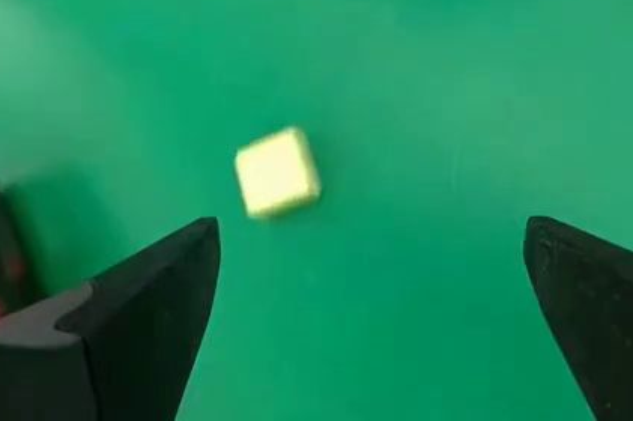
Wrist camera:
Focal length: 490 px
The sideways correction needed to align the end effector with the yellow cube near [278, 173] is 3.1 cm left.
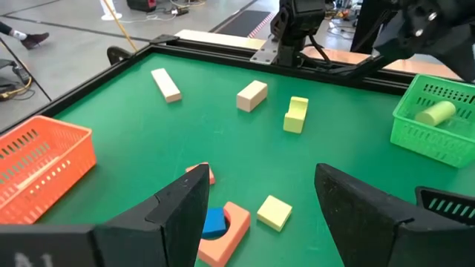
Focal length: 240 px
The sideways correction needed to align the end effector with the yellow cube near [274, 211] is 3.0 cm right.
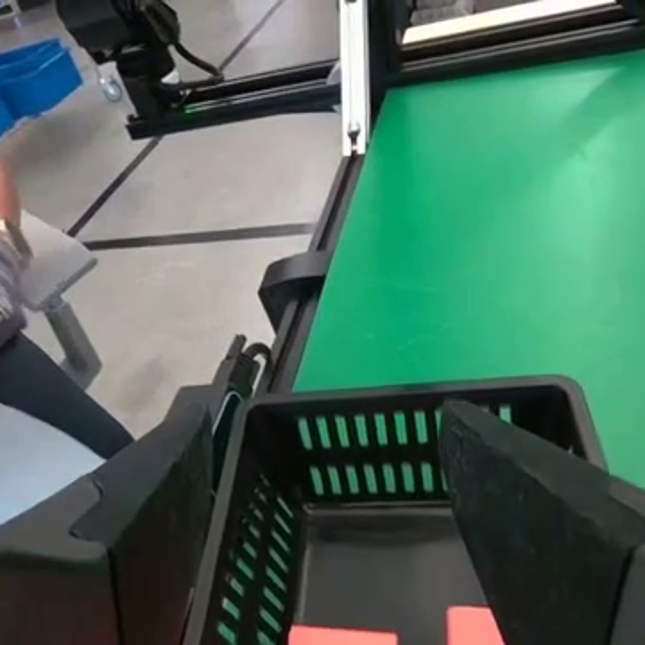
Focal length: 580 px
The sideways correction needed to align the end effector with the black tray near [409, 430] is 3.9 cm right.
